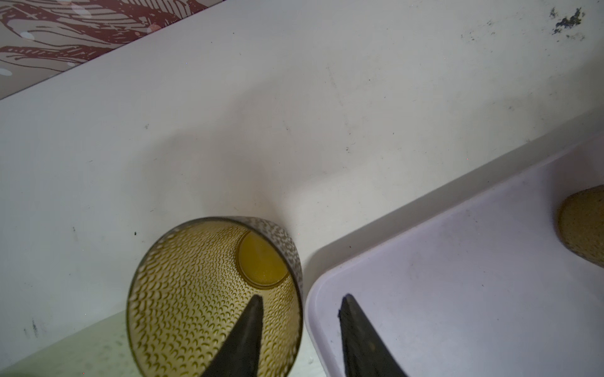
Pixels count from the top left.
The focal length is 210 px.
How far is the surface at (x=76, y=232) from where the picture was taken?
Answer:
About 20.1 centimeters.
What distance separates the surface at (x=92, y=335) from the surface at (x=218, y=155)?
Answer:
Around 19.0 centimeters, point to point.
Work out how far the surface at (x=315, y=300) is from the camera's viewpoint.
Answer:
It's roughly 17.8 centimeters from the lens.
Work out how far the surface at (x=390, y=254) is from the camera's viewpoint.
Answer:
I'd say 17.5 centimeters.
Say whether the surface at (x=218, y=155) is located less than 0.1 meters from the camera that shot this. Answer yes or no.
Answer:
No.
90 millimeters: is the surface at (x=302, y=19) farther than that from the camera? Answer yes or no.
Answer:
Yes.
